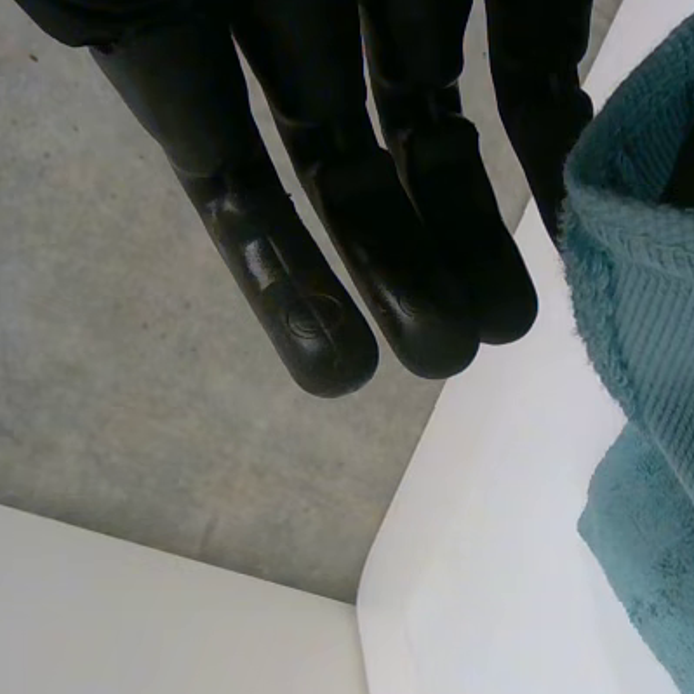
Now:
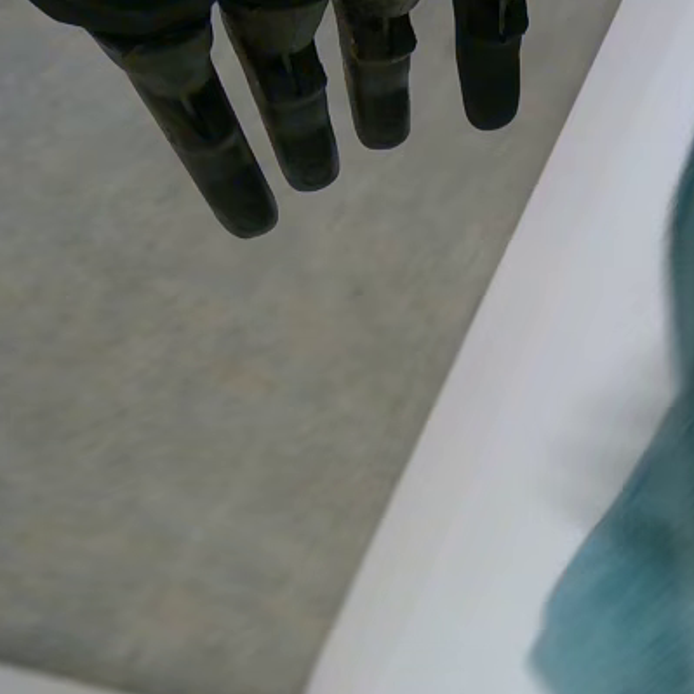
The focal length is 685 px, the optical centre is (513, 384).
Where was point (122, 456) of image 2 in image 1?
[190, 347]
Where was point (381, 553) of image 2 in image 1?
[433, 442]
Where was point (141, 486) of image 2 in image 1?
[209, 375]
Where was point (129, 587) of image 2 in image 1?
[202, 467]
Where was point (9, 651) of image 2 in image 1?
[102, 521]
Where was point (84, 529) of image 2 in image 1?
[159, 414]
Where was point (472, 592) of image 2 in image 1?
[521, 472]
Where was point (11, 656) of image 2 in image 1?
[104, 525]
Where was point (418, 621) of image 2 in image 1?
[470, 500]
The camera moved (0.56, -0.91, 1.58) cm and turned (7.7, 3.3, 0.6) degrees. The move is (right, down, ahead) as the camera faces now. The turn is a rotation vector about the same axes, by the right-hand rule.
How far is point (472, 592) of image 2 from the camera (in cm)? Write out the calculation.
In image 1: (521, 472)
Lens distortion: small
Corrected for the turn = (521, 472) rotated by (-7.7, -3.3, -0.6) degrees = (483, 568)
Shift in y = 568 − 592 = -24 px
Pixels from centre = 568 − 384 = 184 px
Depth = (focal length × move down − pixels from centre × move ahead) ÷ shift = (685 × (-0.91) − 184 × 1.58) ÷ (-24) = (-623.35 − 290.72) ÷ (-24) = -914.07 ÷ (-24) = 38.1 cm
